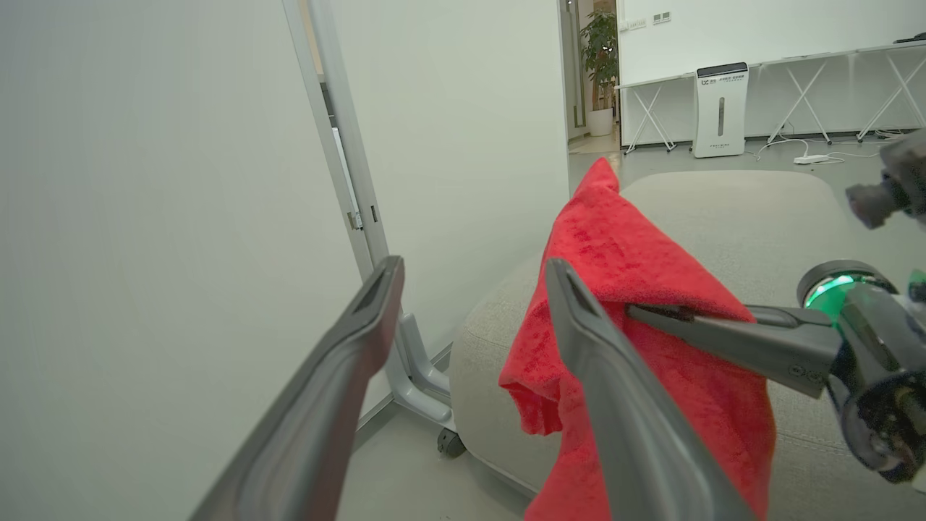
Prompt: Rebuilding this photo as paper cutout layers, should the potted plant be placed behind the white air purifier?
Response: yes

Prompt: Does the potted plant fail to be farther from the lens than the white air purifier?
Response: no

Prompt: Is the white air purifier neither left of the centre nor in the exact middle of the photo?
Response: yes

